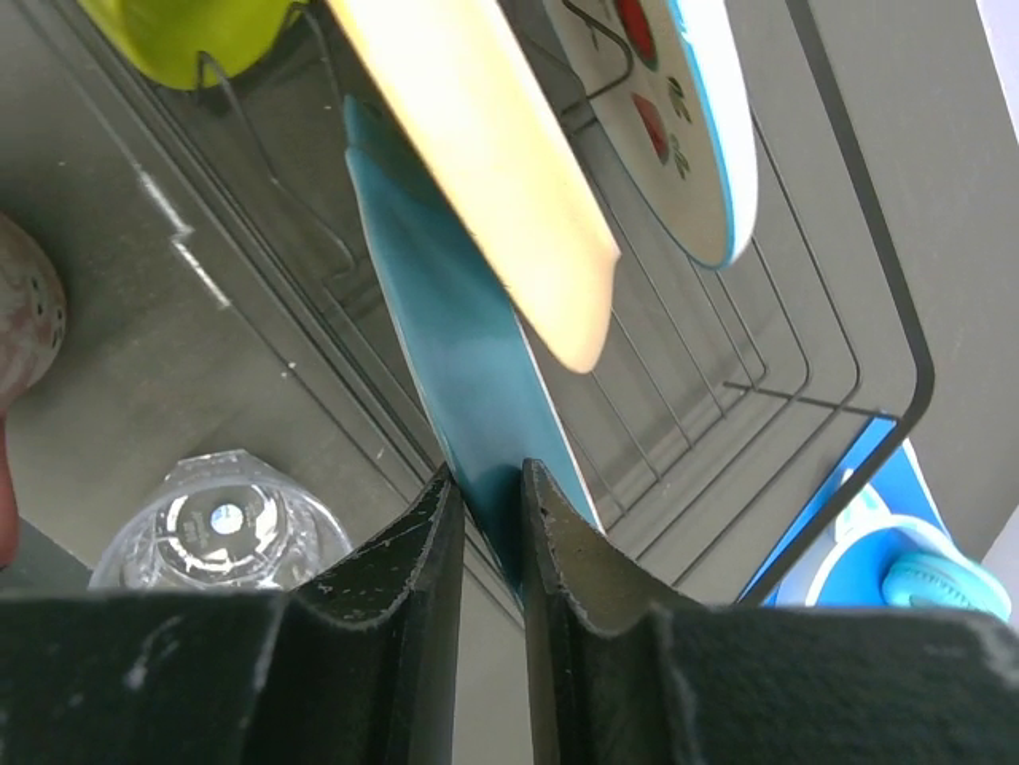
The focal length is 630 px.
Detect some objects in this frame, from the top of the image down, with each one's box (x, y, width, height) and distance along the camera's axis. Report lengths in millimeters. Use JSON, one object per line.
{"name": "metal dish rack", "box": [48, 0, 885, 602], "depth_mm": 414}
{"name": "yellow-green cup", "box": [78, 0, 215, 89], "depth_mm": 199}
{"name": "white plate", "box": [545, 0, 213, 268], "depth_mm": 239}
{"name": "pink mug", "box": [0, 214, 67, 353], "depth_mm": 210}
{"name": "blue tray", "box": [747, 418, 204, 189], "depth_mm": 509}
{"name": "clear glass", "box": [89, 449, 263, 141], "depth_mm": 287}

